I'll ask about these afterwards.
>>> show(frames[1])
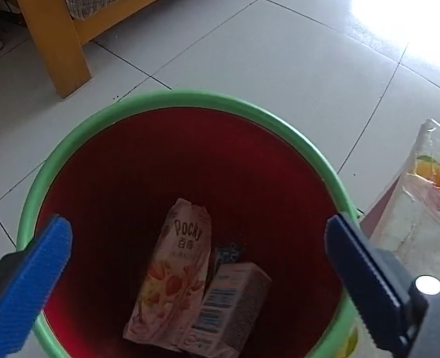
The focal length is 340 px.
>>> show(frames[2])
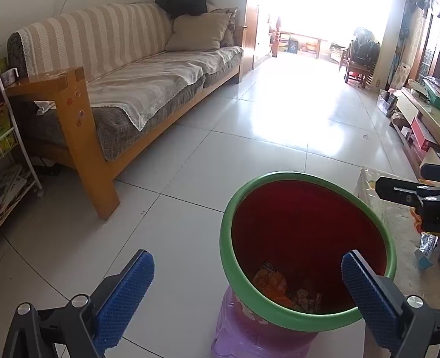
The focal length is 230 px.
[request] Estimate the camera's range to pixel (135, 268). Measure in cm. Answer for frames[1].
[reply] The estimated depth of pixel (135, 268) from the camera is 35.9 cm.
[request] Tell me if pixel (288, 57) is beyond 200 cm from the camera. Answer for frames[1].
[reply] No
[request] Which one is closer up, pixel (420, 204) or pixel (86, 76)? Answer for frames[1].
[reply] Of pixel (420, 204) and pixel (86, 76), the camera is closer to pixel (420, 204).
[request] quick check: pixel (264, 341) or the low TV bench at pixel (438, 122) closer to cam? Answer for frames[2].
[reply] The nearer to the camera, of pixel (264, 341) and the low TV bench at pixel (438, 122), is pixel (264, 341).
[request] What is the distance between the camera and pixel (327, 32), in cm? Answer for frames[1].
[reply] The picture puts pixel (327, 32) at a depth of 105.8 cm.
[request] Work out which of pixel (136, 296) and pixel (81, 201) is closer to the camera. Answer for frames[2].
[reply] In the comparison between pixel (136, 296) and pixel (81, 201), the closer to the camera is pixel (136, 296).
